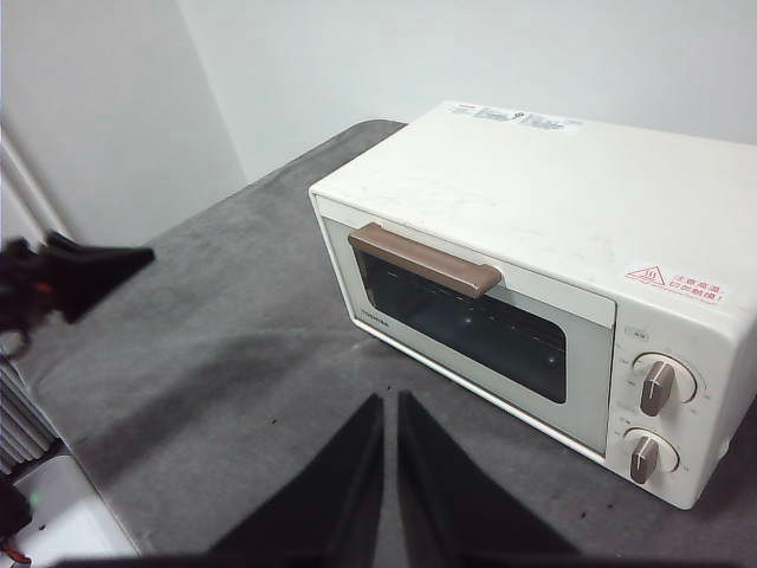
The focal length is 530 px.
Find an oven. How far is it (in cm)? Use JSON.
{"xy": [531, 277], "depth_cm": 35.4}
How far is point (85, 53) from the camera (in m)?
1.309
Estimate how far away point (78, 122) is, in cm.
136.2
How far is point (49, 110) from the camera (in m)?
1.313
